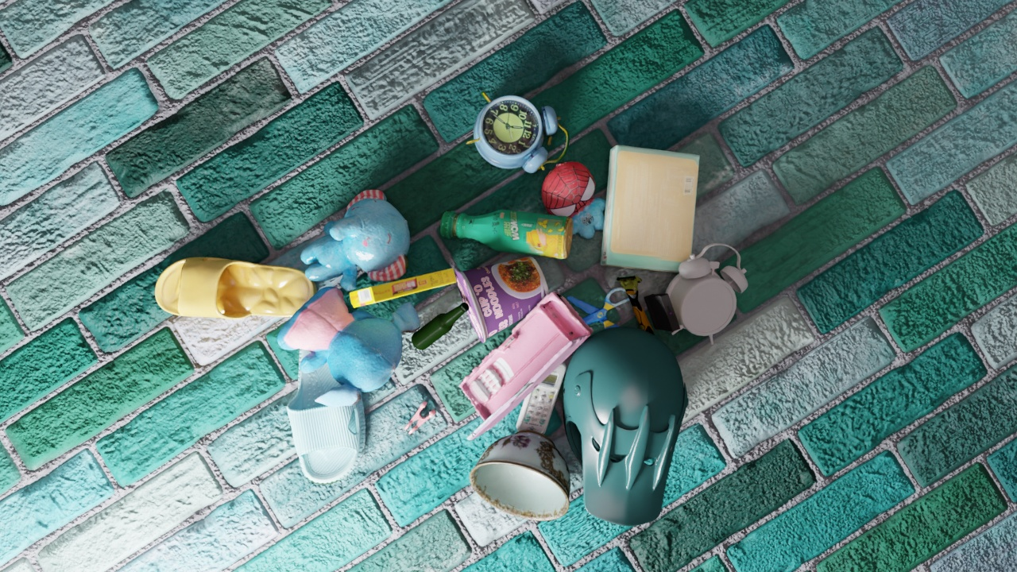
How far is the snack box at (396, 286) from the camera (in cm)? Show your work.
Edges: (350, 301), (455, 274)
Actual size ≈ 16.9 cm
Apparent size = √((455 - 350)² + (301 - 274)²) = 108 px
Focal length ≈ 730 px
Depth = focal length · actual size / apparent size = 730 · 16.9 / 108 = 114.2 cm
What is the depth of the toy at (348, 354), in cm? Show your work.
Edges: (282, 327), (419, 326)
Actual size ≈ 21.3 cm
Apparent size = √((419 - 282)² + (327 - 326)²) = 137 px
Depth = focal length · actual size / apparent size = 730 · 21.3 / 137 = 113.5 cm
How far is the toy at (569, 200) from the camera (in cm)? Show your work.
Edges: (573, 161), (573, 233)
Actual size ≈ 11.7 cm
Apparent size = 233 - 161 = 72 px
Depth = focal length · actual size / apparent size = 730 · 11.7 / 72 = 118.6 cm
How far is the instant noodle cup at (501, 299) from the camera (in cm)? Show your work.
Edges: (467, 312), (547, 282)
Actual size ≈ 13.4 cm
Apparent size = √((547 - 467)² + (312 - 282)²) = 85 px
Depth = focal length · actual size / apparent size = 730 · 13.4 / 85 = 115.1 cm
